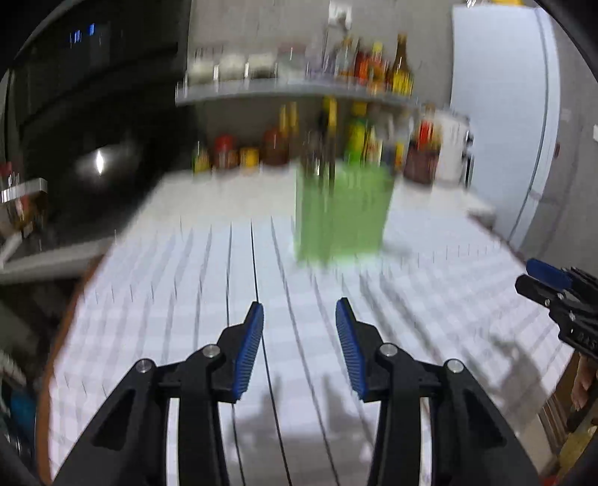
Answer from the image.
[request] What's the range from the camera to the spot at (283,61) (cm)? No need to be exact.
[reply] 51 cm from the camera.
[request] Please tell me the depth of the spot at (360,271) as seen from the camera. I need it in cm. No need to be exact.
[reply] Roughly 34 cm.
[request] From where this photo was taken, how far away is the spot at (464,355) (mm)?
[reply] The spot at (464,355) sits about 213 mm away.
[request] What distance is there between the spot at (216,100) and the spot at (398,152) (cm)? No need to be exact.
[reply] About 67 cm, straight-line.
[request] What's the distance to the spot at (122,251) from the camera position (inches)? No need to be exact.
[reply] The camera is 14 in from the spot at (122,251).
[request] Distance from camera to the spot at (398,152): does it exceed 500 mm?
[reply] yes
